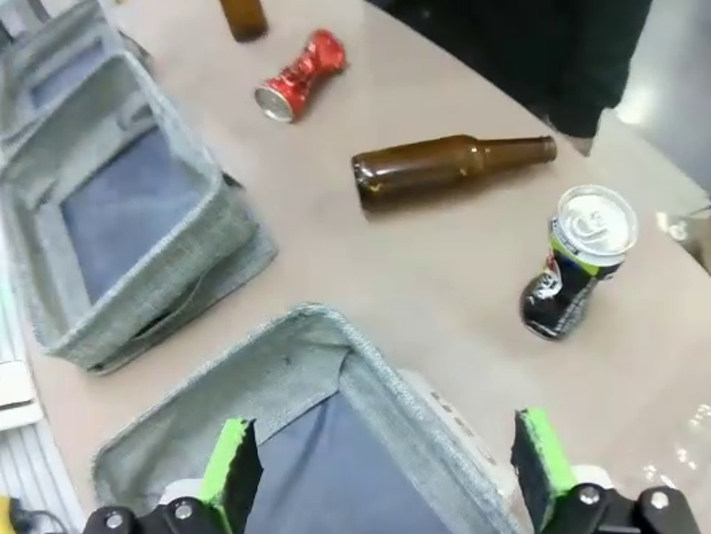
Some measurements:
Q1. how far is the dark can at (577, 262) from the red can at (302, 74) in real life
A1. The 3D distance between the red can at (302, 74) and the dark can at (577, 262) comes to 368 mm.

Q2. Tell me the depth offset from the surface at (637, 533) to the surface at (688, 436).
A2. The surface at (688, 436) is more remote from the camera than the surface at (637, 533) by 231 mm.

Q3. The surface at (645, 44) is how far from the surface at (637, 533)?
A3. The 3D distance between the surface at (637, 533) and the surface at (645, 44) comes to 2525 mm.

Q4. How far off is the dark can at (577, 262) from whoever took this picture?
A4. Seen from the camera, the dark can at (577, 262) lies at a depth of 277 mm.

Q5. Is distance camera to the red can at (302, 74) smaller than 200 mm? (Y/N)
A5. N.

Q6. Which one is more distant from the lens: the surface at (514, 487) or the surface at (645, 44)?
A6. For the surface at (514, 487) versus the surface at (645, 44), the deeper object is the surface at (645, 44).

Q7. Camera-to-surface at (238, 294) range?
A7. The scene depth at the surface at (238, 294) is 431 mm.

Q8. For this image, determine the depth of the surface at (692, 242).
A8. The scene depth at the surface at (692, 242) is 1301 mm.

